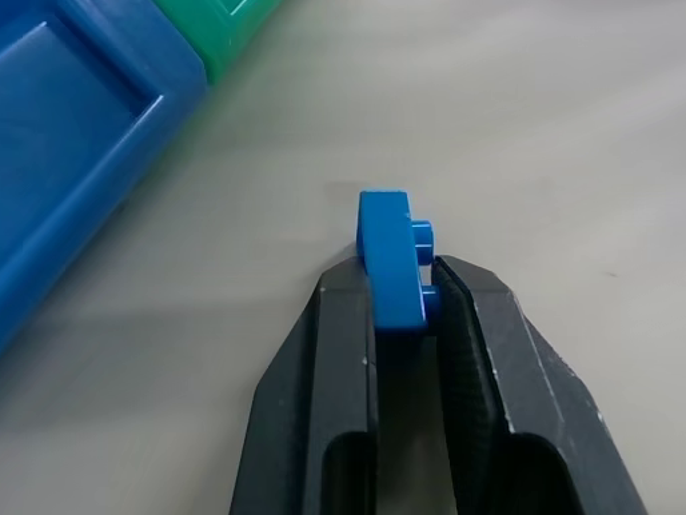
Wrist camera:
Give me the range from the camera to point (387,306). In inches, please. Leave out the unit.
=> 3.3
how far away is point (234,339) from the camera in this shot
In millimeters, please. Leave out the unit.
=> 98
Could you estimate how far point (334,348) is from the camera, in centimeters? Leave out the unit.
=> 6.7
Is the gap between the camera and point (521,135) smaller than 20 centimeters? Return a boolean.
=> true
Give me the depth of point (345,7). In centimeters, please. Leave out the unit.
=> 16.2
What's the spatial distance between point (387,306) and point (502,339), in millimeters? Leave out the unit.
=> 21
